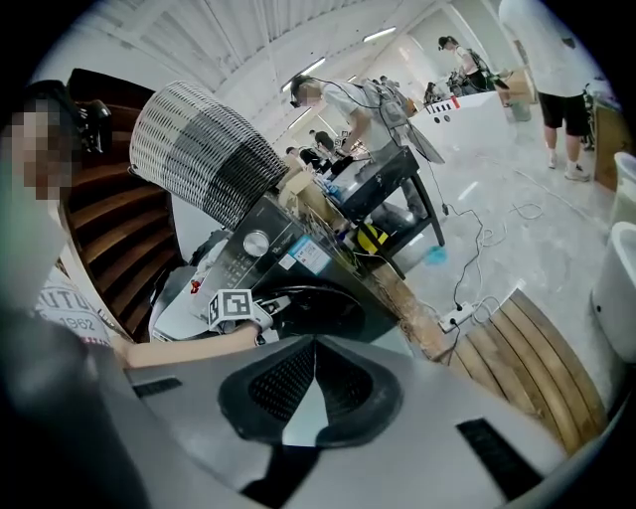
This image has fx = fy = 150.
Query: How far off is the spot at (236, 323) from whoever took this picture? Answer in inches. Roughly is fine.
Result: About 10 in.
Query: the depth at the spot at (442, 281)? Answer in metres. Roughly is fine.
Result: About 0.86 m.
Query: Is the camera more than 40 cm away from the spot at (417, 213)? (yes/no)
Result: Yes.
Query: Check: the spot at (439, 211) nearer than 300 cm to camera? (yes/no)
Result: Yes.
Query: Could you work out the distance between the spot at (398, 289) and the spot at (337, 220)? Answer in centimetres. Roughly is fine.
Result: About 83 cm.
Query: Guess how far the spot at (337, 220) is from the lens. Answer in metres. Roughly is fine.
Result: About 1.36 m.
